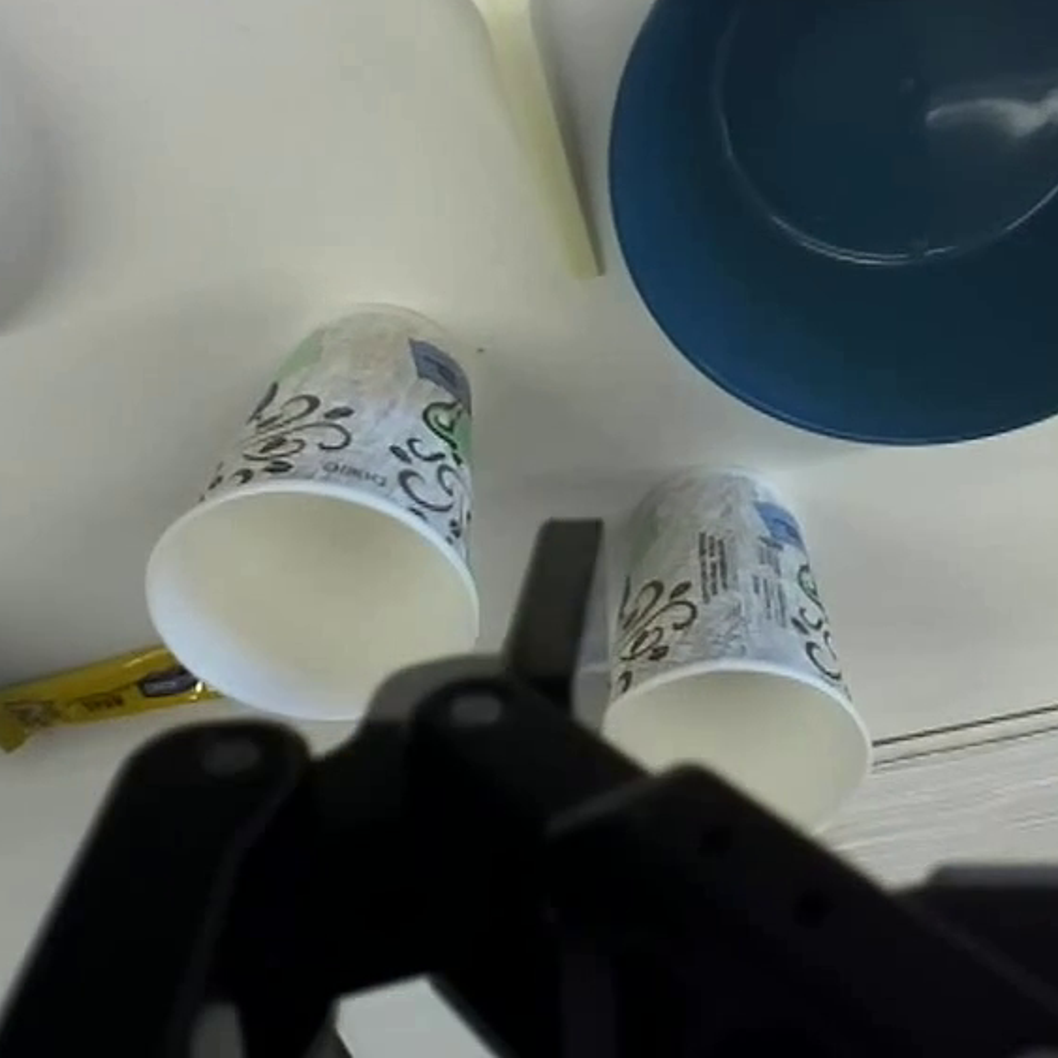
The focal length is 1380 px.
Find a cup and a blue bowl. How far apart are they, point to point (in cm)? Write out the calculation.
Cup: at (311, 581), depth ≈ 38.3 cm
Blue bowl: at (946, 140), depth ≈ 42.7 cm
Offset across the image ≈ 22.5 cm
Depth offset = 42.7 − 38.3 = 4.4 cm
Straight-line distance = √(offset across the image² + depth offset²) = √(22.5² + 4.4²) = 22.9 cm
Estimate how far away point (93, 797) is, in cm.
59.3
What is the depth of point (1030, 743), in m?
0.577
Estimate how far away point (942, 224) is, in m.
0.444
